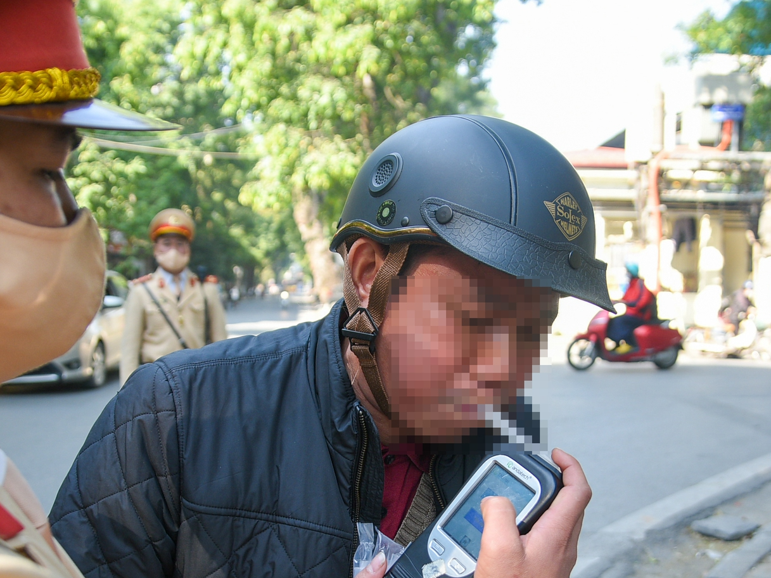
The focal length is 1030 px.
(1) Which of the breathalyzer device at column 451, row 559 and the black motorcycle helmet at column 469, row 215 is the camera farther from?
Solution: the black motorcycle helmet
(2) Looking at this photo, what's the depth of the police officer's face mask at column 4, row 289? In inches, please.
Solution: 23.4 in
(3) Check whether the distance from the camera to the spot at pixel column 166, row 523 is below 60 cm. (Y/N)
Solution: N
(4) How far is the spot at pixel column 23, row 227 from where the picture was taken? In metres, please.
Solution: 0.598 m
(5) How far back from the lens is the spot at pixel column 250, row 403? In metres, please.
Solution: 0.952 m
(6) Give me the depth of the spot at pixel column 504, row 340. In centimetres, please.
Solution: 94.7 cm
